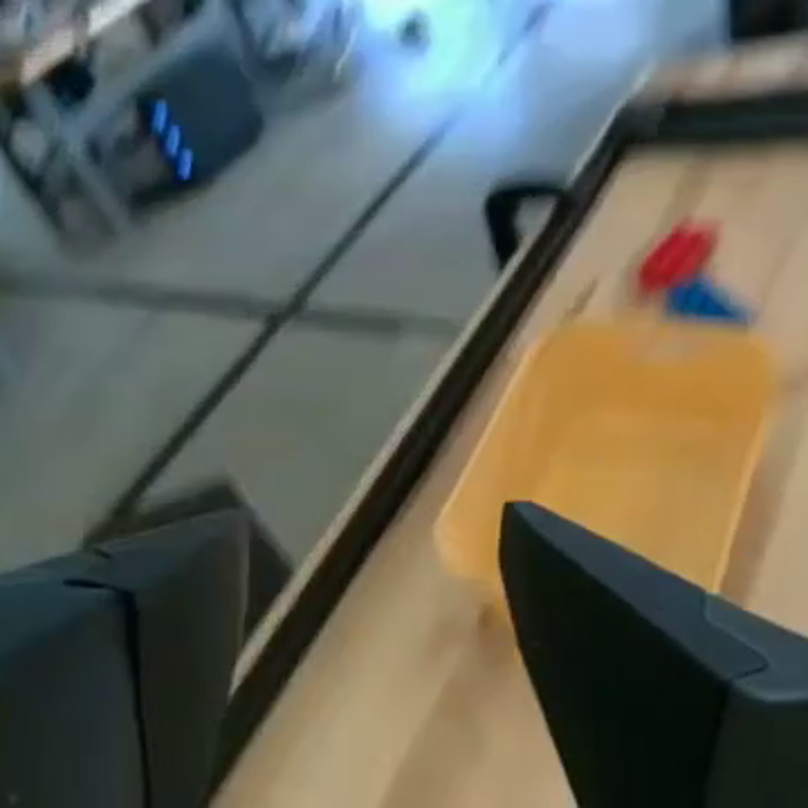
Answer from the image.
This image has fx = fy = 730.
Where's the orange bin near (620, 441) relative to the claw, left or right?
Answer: right
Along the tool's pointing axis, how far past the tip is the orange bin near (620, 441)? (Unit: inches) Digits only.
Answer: 14.0
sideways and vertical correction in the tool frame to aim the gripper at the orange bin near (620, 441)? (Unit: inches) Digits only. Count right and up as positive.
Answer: 7.9, -5.2
